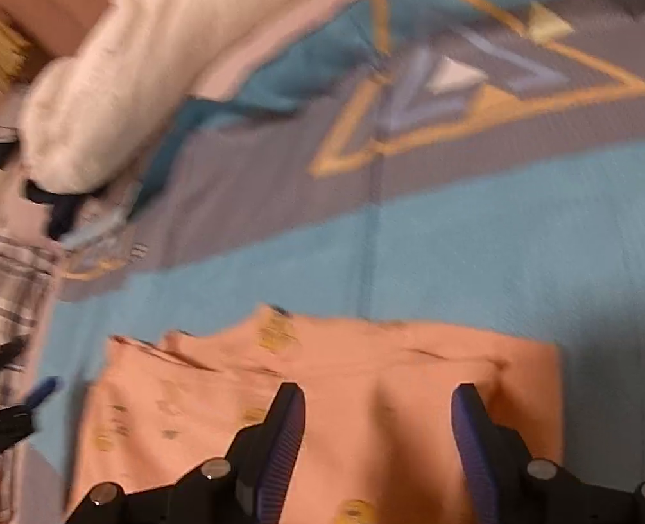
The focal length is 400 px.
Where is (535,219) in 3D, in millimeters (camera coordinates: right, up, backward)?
(97, 21, -162)

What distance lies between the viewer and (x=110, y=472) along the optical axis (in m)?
0.229

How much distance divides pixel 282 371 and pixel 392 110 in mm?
194

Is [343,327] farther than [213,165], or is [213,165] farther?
[213,165]

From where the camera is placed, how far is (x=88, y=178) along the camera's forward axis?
0.486m

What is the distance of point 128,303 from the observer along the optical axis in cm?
38.2

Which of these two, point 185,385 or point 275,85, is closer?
point 185,385

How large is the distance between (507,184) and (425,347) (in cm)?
9.5

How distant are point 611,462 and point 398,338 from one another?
104 millimetres

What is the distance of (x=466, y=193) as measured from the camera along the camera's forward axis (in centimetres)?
19.4

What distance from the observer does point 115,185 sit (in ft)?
1.866

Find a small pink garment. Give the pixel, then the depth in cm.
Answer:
[354, 472], 14.0 cm

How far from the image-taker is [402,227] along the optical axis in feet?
0.689

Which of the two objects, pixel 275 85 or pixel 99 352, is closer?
pixel 275 85

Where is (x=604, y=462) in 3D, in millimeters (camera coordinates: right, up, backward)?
(95, -68, -96)

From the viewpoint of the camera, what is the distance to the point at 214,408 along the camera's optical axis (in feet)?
0.730

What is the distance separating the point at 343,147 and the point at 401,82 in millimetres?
72

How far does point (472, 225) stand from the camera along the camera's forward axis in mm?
182
